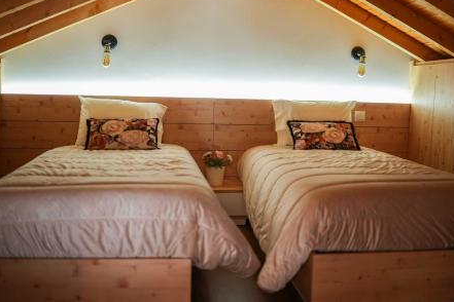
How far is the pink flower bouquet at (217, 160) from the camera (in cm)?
375.3
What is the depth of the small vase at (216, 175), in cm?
376.6
